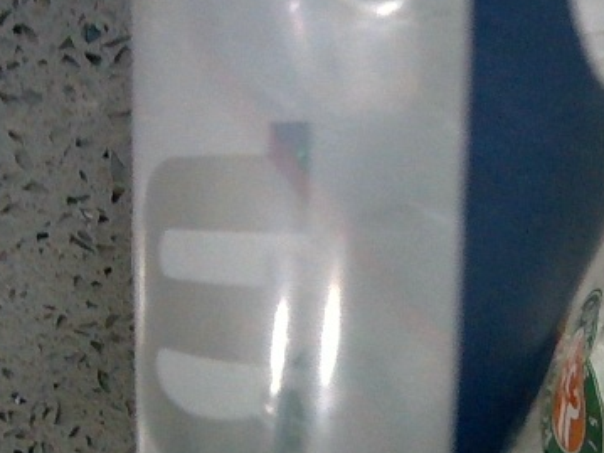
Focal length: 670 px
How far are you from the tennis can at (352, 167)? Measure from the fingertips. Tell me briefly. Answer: 1.9 inches in a straight line.
